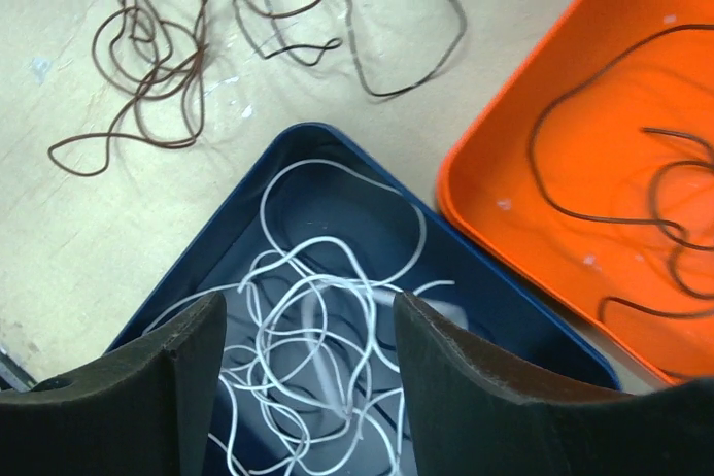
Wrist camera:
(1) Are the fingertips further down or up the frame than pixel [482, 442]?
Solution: In the frame, the fingertips appear further up.
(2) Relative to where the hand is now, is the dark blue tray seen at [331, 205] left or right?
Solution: Right, I think.
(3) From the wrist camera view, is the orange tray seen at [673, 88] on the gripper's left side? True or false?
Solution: False.
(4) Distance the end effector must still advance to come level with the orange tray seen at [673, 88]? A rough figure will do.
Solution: About 11 centimetres.
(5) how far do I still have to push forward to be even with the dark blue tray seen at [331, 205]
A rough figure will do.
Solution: Approximately 10 centimetres.
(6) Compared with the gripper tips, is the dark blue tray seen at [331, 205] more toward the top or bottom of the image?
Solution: The dark blue tray seen at [331, 205] is nearer the top of the image than the gripper tips.
